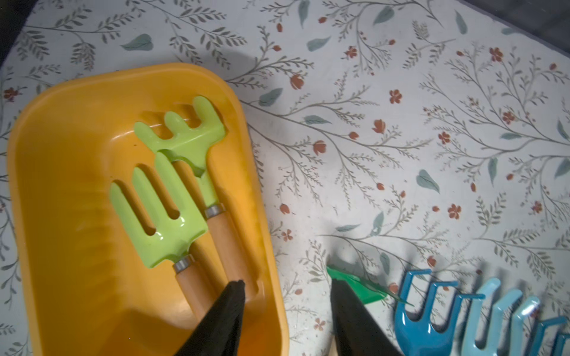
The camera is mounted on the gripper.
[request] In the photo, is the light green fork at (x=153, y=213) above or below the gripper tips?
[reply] above
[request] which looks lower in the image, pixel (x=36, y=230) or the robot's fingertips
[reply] the robot's fingertips
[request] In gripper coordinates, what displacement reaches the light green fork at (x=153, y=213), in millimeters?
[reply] 127mm to the left, 29mm down and 97mm forward
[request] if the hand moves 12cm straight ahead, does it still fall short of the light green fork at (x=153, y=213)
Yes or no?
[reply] no
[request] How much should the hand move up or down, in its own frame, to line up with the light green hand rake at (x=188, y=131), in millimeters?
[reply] 38mm up
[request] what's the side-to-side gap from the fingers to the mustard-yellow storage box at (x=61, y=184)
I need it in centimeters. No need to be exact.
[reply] 18cm to the left
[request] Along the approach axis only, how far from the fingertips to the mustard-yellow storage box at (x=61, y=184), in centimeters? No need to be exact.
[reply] 8cm
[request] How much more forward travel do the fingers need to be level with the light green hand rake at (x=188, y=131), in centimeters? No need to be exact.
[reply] 13cm
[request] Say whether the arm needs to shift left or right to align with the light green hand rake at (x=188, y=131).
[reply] left
